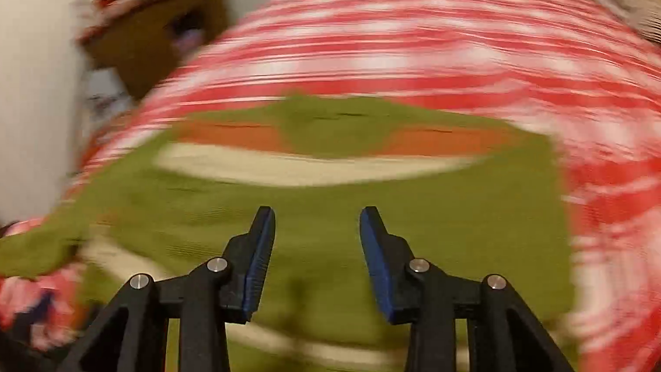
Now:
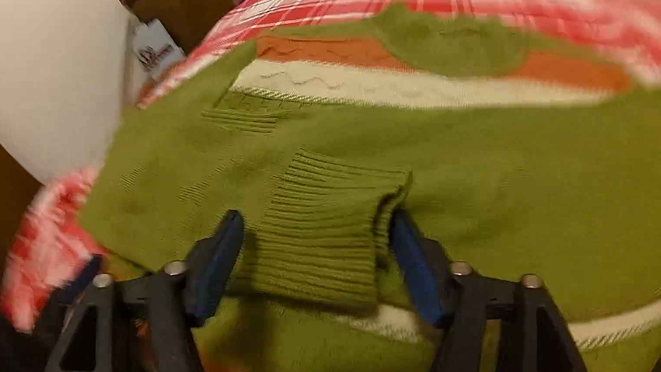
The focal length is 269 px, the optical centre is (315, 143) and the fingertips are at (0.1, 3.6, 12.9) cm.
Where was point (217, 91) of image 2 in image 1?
[146, 168]
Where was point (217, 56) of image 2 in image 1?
[149, 132]
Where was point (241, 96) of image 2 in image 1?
[165, 173]
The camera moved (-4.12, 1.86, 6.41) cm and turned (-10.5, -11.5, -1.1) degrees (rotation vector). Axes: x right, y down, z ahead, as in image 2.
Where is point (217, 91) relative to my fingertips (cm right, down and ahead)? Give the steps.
Match in image 1: (146, 168)
Lens distortion: too large to triangulate
Depth by eye: about 21.9 cm
Right of the camera: about -8.4 cm
Down from the camera: about -4.5 cm
Offset = (right, down, depth) - fingertips = (-8.4, -4.5, 21.9) - (0.1, 3.6, 12.9) = (-8.5, -8.1, 9.0) cm
Between the fingers? no
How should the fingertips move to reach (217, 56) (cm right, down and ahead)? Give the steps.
Match in image 1: (149, 132)
Lens distortion: too large to triangulate
Depth by eye: about 30.3 cm
Right of the camera: about -12.0 cm
Down from the camera: about -10.7 cm
Offset = (right, down, depth) - fingertips = (-12.0, -10.7, 30.3) - (0.1, 3.6, 12.9) = (-12.1, -14.3, 17.4) cm
Between the fingers? no
